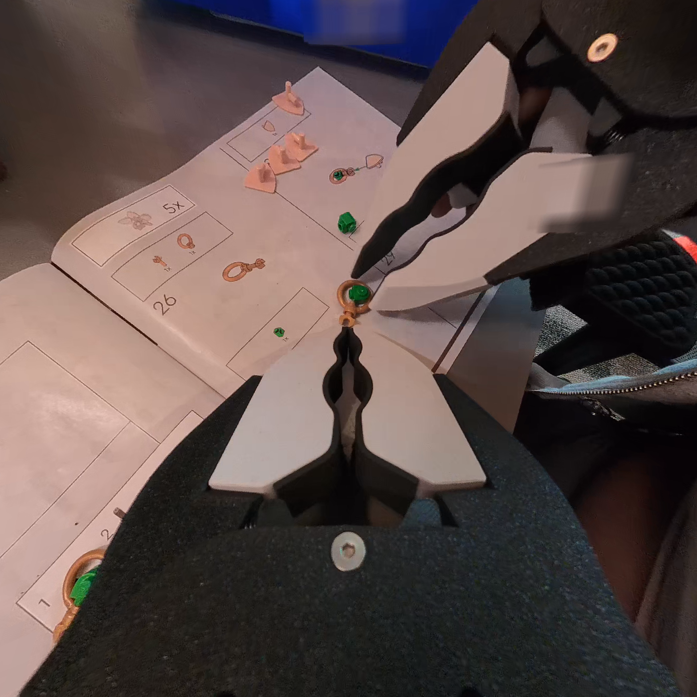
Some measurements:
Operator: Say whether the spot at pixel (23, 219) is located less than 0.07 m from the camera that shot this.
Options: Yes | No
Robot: No
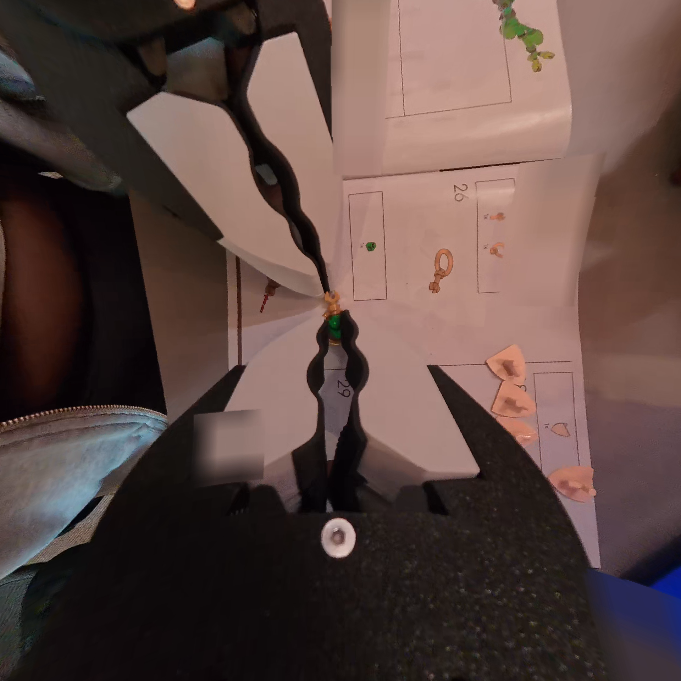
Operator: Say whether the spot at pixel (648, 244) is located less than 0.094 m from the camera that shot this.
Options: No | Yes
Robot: No
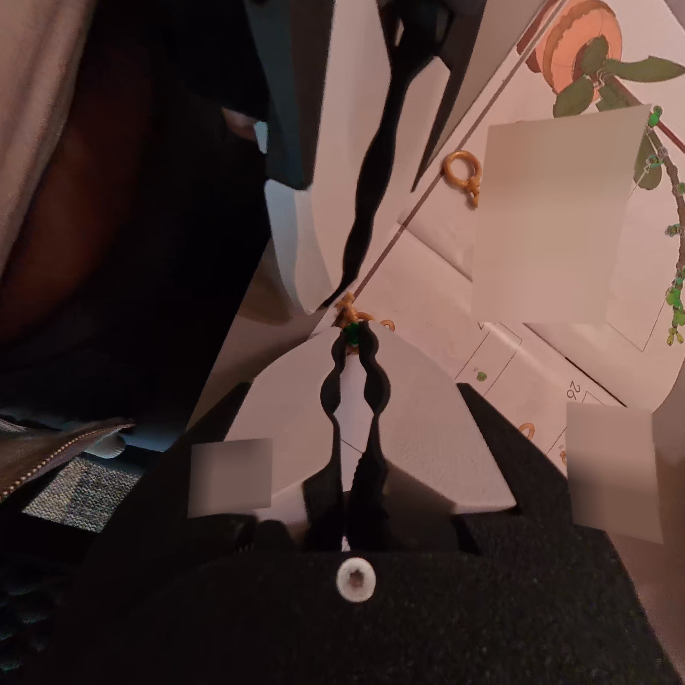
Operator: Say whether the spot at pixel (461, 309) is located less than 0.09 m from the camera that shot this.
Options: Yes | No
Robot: No
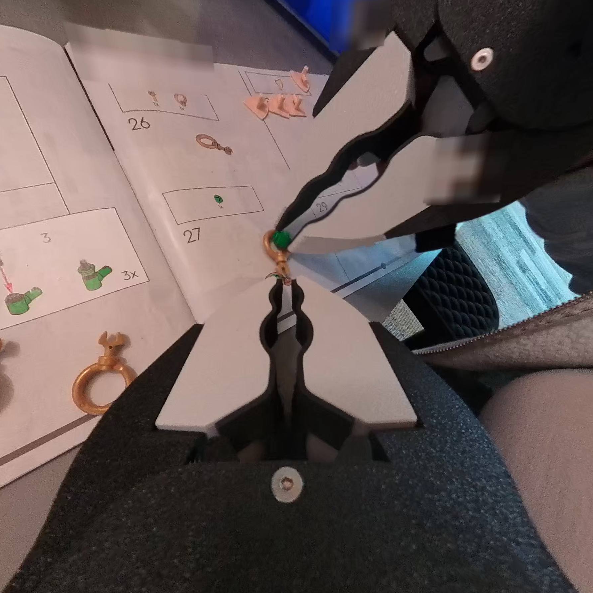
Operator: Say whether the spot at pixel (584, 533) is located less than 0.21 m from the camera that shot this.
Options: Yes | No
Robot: Yes
